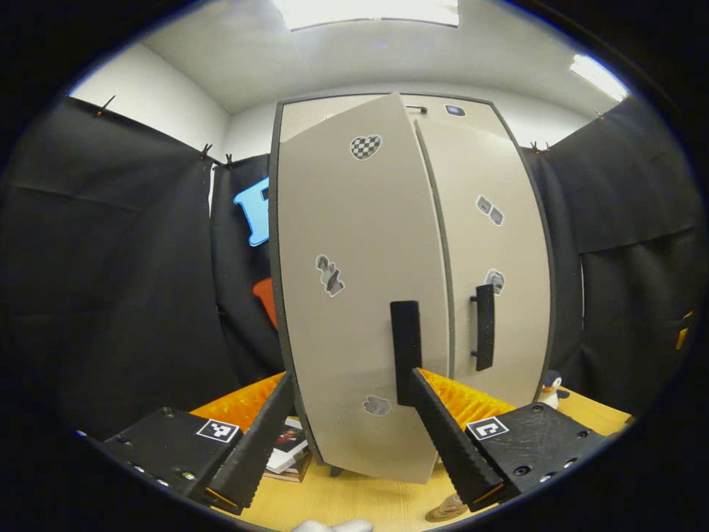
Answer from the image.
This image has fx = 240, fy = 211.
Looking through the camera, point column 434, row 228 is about 258 millimeters away.
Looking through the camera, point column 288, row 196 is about 353 millimeters away.
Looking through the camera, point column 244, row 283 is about 935 millimeters away.
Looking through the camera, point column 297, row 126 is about 395 millimeters away.
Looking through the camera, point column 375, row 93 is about 402 millimeters away.
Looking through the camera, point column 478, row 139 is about 295 millimeters away.
